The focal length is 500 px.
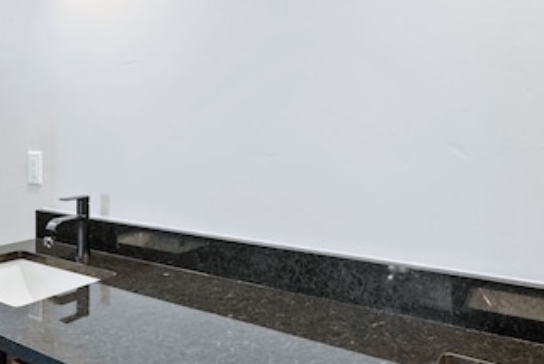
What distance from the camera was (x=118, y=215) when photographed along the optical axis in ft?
4.74

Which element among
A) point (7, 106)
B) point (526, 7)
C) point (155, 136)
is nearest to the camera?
point (526, 7)

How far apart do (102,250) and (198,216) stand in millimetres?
368

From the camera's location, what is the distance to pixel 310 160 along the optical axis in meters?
1.16

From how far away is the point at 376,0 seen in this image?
41.6 inches

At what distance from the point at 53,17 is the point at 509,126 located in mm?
1332

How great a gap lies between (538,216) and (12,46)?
1.62 metres

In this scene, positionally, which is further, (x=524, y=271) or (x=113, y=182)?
(x=113, y=182)

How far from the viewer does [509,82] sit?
967 mm

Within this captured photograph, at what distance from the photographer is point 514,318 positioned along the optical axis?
97 cm

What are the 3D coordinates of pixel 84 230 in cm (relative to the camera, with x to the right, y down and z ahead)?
(-55, 14, 139)

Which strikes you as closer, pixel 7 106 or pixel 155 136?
pixel 155 136

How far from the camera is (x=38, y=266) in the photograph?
4.49 ft

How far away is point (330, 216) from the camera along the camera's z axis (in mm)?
1146

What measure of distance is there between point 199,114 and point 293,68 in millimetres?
282

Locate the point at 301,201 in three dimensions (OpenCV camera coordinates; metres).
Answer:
(0.06, 0.04, 1.18)

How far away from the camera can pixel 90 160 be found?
1.49m

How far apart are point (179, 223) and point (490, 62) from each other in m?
0.82

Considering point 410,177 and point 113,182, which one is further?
point 113,182

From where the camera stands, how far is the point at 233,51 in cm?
122

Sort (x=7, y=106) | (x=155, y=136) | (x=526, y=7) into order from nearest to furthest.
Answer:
(x=526, y=7) → (x=155, y=136) → (x=7, y=106)

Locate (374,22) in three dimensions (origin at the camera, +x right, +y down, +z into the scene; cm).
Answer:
(21, -33, 106)

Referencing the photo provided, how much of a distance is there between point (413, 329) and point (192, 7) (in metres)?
0.90
